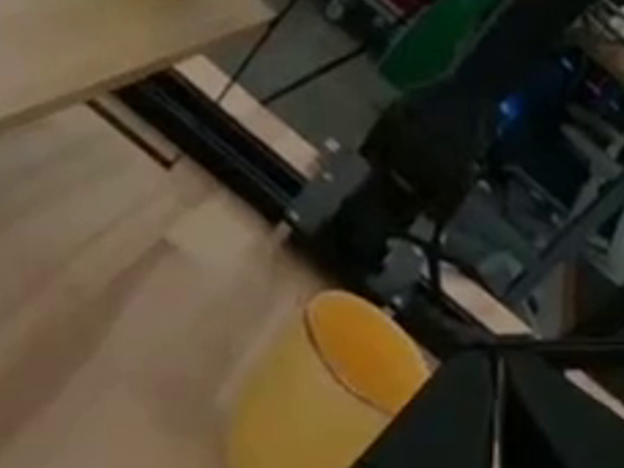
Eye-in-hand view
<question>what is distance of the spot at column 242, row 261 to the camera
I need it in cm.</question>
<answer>67.0 cm or so.</answer>
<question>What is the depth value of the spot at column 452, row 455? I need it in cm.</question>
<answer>I'd estimate 7.4 cm.</answer>
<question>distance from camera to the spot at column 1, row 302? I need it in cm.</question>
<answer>I'd estimate 49.4 cm.</answer>
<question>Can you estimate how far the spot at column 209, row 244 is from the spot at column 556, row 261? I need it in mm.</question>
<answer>It's about 2129 mm.</answer>
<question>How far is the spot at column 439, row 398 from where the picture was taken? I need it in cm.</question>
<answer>That's 8.8 cm.</answer>
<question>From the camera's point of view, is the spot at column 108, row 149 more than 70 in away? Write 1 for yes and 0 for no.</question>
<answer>0</answer>
